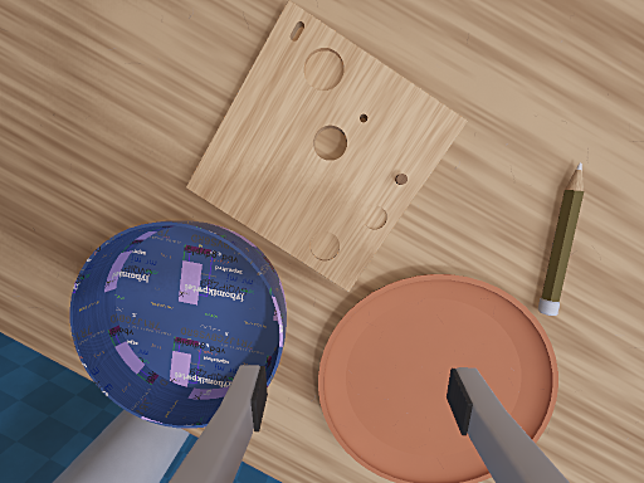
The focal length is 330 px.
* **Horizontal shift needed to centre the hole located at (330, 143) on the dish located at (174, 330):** 6 inches
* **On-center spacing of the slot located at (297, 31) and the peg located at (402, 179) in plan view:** 4 inches
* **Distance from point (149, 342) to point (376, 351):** 6 inches
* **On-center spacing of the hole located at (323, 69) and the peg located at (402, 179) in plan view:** 3 inches
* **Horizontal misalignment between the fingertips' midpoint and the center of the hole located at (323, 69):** 6 inches
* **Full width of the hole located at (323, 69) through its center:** 1 inch
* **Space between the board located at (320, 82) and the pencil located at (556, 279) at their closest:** 3 inches
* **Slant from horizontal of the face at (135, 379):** 83°
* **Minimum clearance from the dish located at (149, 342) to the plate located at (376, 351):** 1 inch
